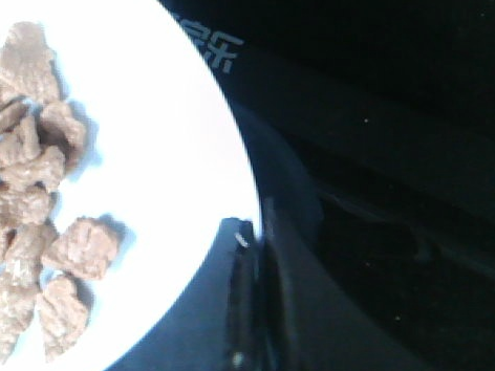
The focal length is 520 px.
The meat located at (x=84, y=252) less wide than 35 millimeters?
yes
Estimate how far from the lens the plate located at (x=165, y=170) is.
132 millimeters
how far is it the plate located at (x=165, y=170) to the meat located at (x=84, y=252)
32 millimeters
